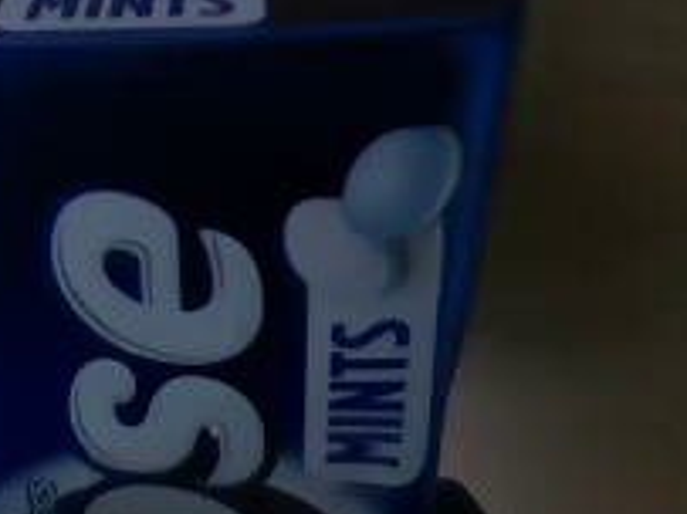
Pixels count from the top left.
**Question:** Need depth of the dark blue mint tin seen at <150, 343> from the camera. No need to be exact.
**Answer:** 6 cm

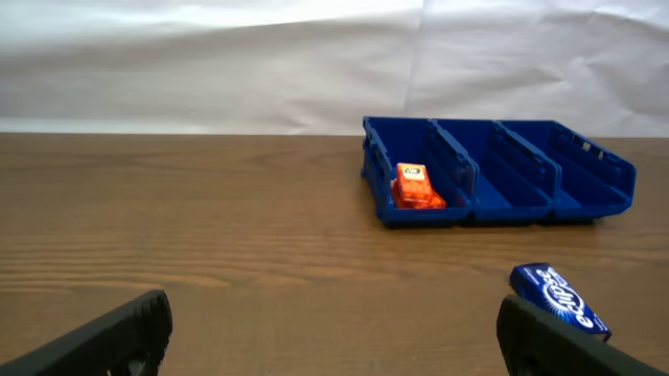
**Question:** Need depth of the white backdrop seen at <210, 52> from the camera. No need to be exact.
**Answer:** 52 cm

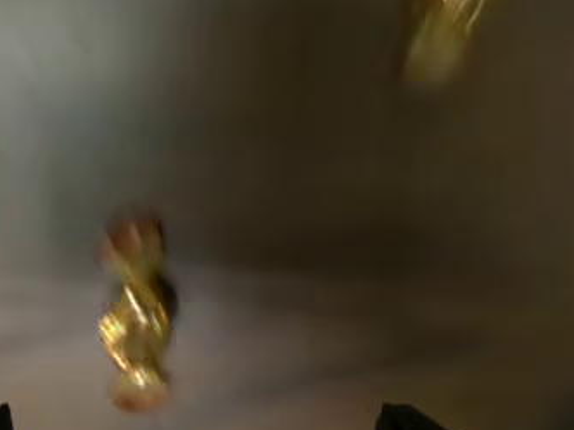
**Question:** Need depth of the gold candy seen at <133, 335> from the camera. No need to be exact.
**Answer:** 16 cm

